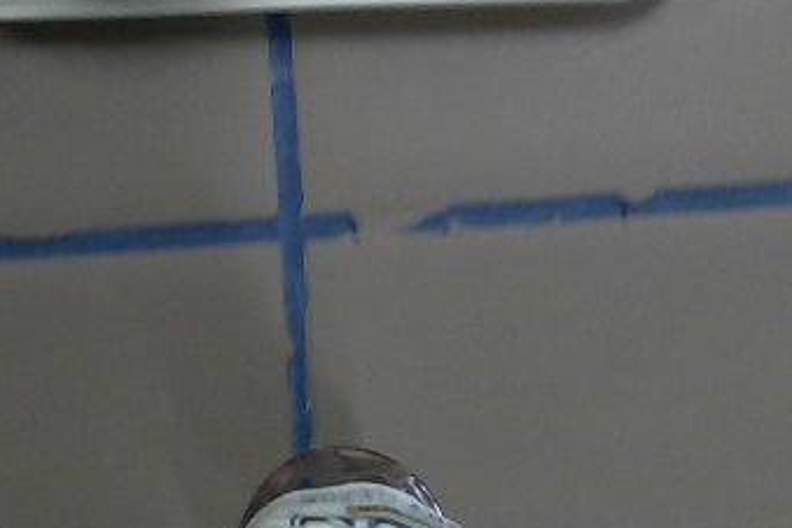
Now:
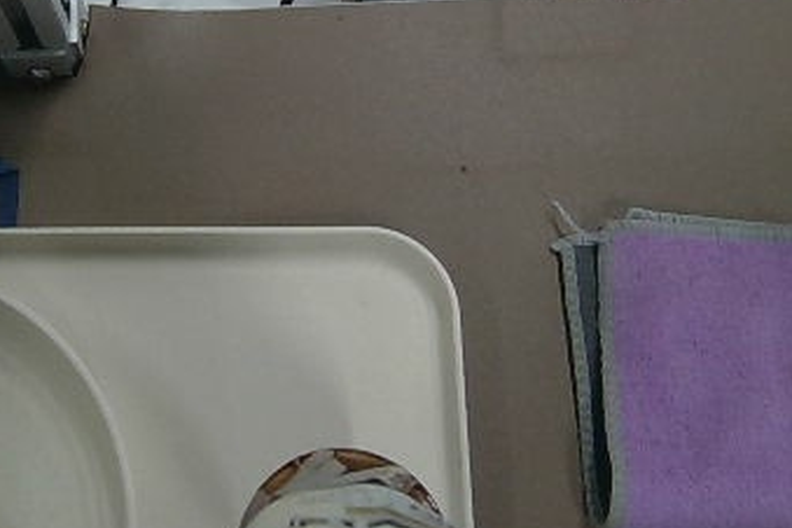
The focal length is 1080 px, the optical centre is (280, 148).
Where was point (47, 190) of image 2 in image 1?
out of view
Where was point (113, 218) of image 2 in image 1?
out of view
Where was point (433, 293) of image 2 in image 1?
out of view
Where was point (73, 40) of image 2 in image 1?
out of view
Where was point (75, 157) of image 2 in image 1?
out of view
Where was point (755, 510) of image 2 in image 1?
out of view
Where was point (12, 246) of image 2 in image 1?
out of view
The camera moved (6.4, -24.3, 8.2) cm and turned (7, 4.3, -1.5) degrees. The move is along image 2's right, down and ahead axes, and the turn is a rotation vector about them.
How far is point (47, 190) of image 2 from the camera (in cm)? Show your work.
Match in image 1: out of view, so can't triangulate
Estimated depth ≈ 43.6 cm
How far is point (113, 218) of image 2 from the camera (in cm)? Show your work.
Match in image 1: out of view, so can't triangulate
Estimated depth ≈ 43.2 cm
